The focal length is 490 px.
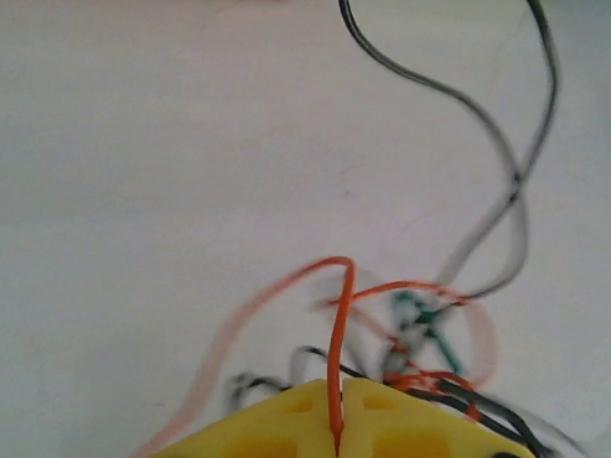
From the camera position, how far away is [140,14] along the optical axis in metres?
0.24

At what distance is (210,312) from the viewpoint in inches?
8.59

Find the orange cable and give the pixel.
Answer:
(336, 336)

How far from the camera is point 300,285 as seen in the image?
234 mm

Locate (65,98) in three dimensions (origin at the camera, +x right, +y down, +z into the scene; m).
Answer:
(-0.107, -0.058, 0.221)

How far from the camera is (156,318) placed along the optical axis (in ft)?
0.69

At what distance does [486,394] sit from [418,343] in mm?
48

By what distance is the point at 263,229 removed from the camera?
0.23 metres

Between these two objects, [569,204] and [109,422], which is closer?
[109,422]

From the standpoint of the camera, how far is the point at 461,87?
0.984ft

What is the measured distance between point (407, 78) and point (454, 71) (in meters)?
0.04

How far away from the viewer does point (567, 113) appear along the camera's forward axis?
12.85 inches

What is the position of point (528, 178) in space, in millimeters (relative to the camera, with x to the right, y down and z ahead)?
(141, -32, 299)

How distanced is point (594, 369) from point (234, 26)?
283 millimetres

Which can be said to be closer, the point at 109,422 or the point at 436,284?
the point at 109,422

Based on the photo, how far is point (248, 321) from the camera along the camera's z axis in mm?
223

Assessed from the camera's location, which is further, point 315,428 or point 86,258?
point 86,258

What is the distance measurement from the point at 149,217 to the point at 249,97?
80 mm
